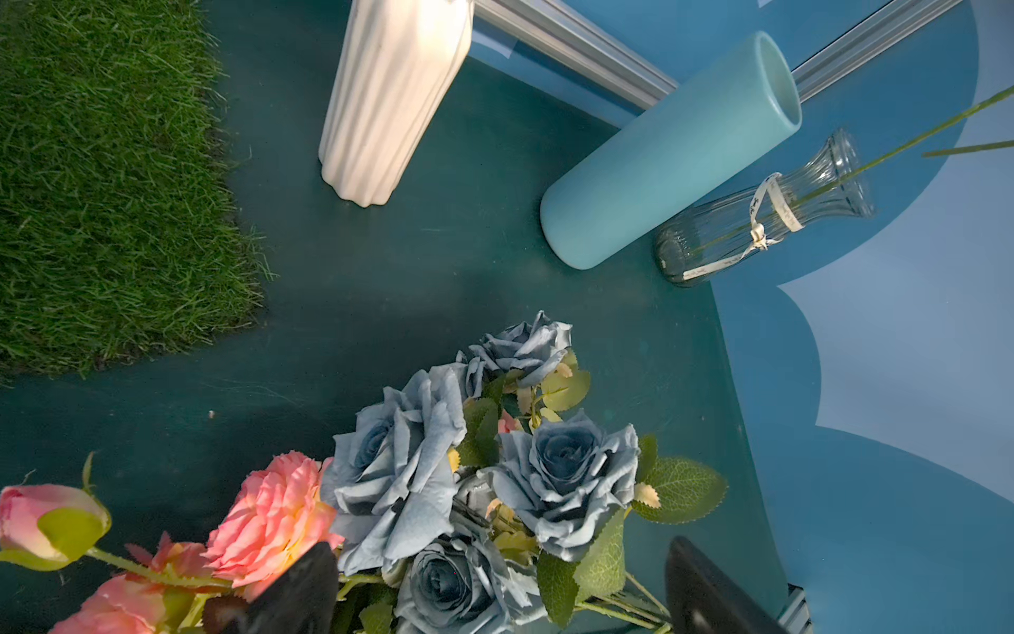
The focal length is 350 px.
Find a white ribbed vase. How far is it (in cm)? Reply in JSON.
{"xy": [406, 38], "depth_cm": 15.8}
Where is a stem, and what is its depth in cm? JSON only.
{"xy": [167, 579], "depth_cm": 15.9}
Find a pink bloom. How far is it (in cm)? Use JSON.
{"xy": [280, 518], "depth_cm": 16.7}
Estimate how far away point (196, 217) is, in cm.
20.9
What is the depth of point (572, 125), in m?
0.45
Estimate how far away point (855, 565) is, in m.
0.50
